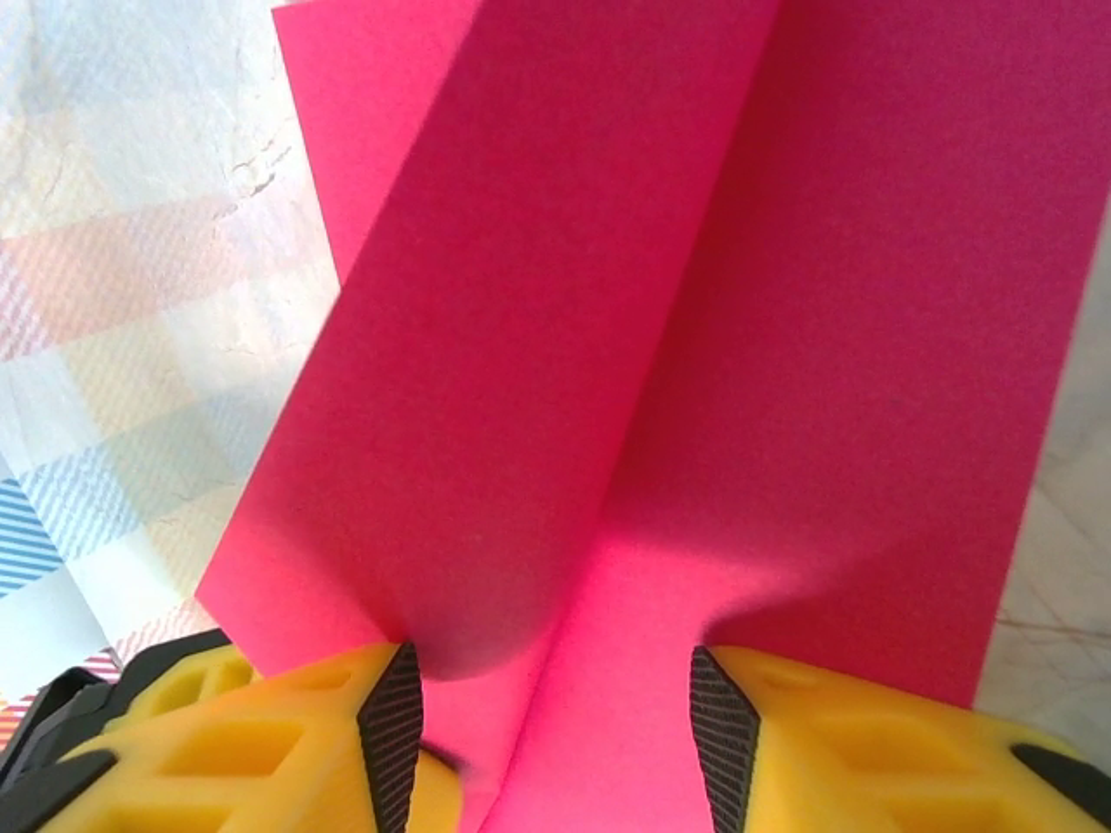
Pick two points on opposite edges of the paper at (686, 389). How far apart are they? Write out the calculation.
Real size ≈ 6.7 cm
Edge pixels: (340, 297), (1029, 482)
Apparent size = √((1029 - 340)² + (482 - 297)²) = 713 px
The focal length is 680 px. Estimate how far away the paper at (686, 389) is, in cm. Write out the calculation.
Distance from the camera = focal length · real size / apparent size = 680 · 6.7 / 713 = 6.4 cm
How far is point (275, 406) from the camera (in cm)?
14.8
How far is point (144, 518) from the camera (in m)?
0.278
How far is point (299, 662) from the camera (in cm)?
10.0
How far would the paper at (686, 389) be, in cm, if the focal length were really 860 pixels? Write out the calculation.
Distance from the camera = focal length · real size / apparent size = 860 · 6.7 / 713 = 8.1 cm
